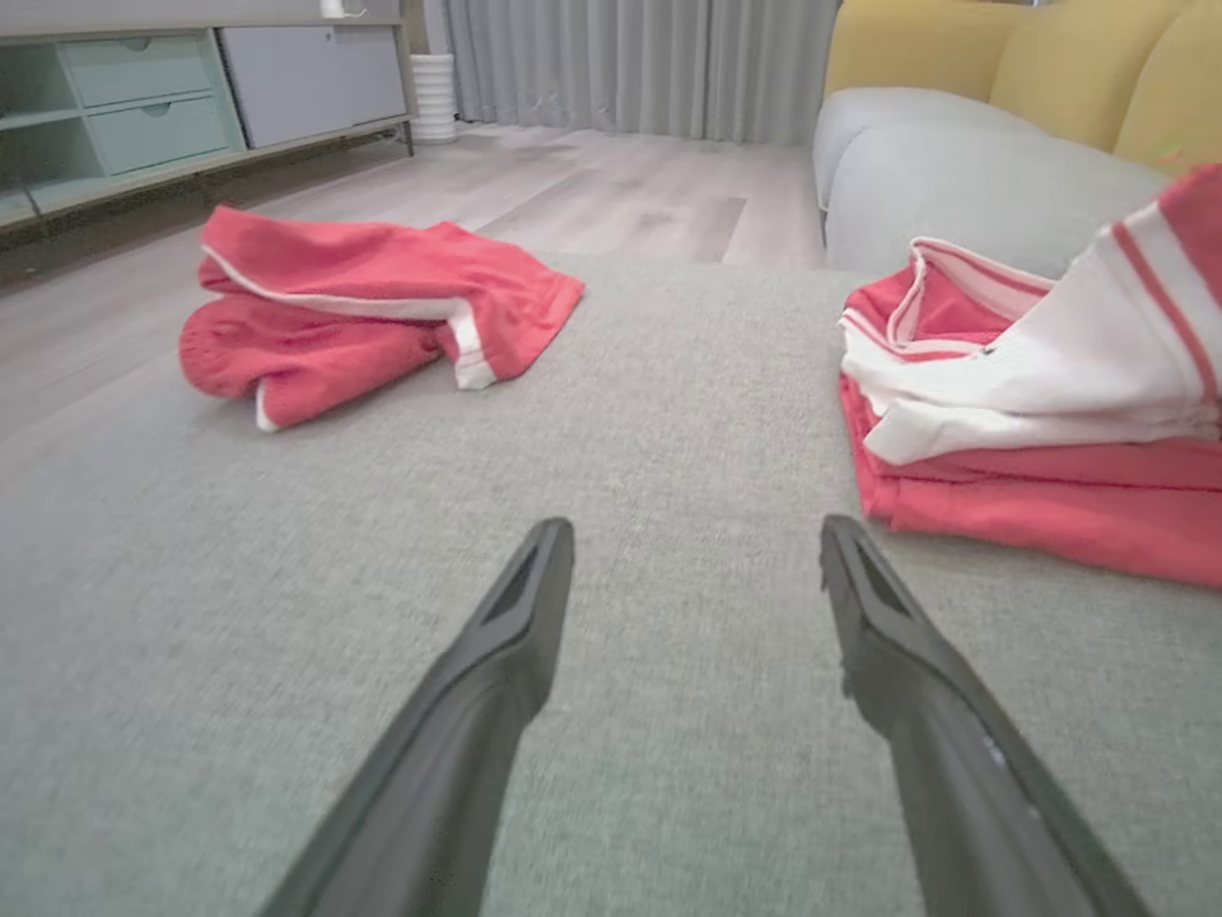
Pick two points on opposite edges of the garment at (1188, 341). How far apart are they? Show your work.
Real size ≈ 11.9 cm
Opposite edges: (1145, 573), (1221, 169)
Apparent size = √((1221 - 1145)² + (573 - 169)²) = 411 px
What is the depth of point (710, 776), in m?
0.153
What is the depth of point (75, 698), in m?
0.164
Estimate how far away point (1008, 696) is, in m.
0.169
